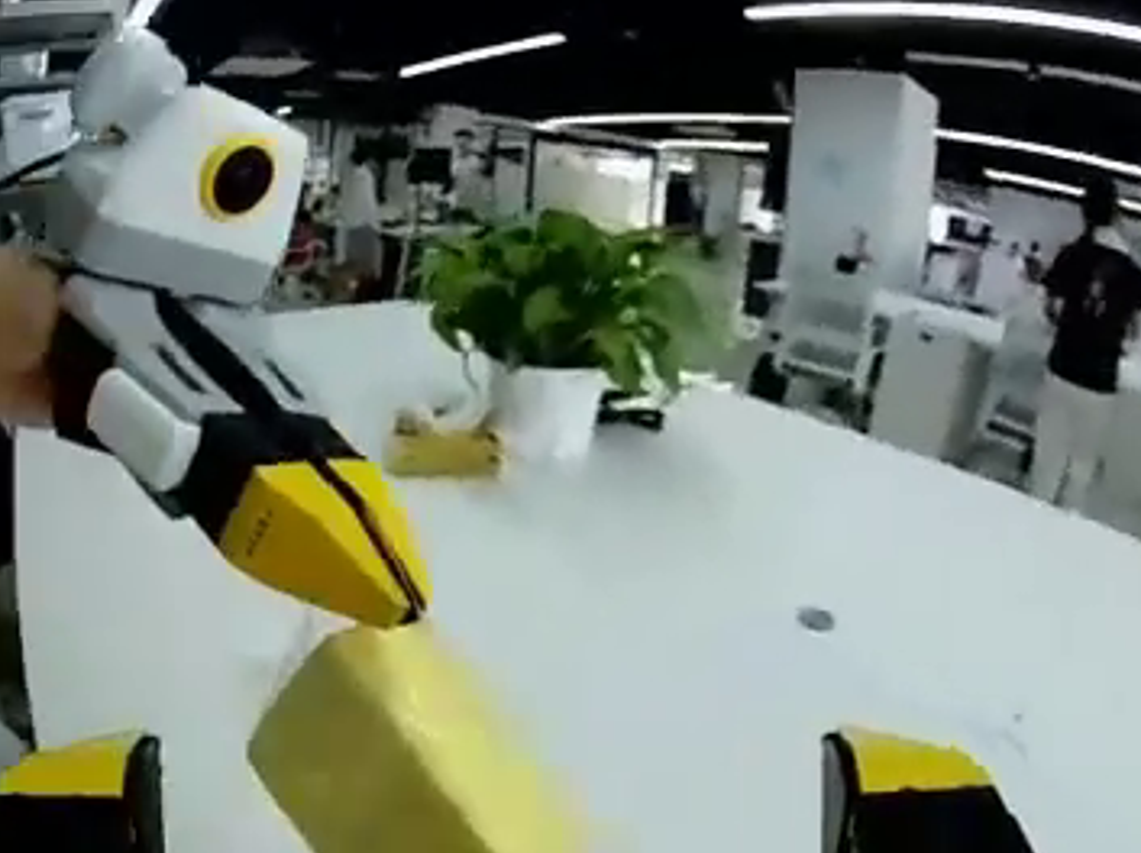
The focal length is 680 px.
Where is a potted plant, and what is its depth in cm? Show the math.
Position in the image: (573, 308)
Edges: (488, 361), (667, 250)
Span in the image = √((667 - 488)² + (361 - 250)²) = 211 px
Actual span ≈ 26.8 cm
Depth = focal length · actual span / span in the image = 680 · 26.8 / 211 = 86.4 cm
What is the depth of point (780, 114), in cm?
487.1
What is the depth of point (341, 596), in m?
0.156
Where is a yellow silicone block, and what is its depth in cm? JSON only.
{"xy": [389, 754], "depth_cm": 15.0}
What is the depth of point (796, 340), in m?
3.324
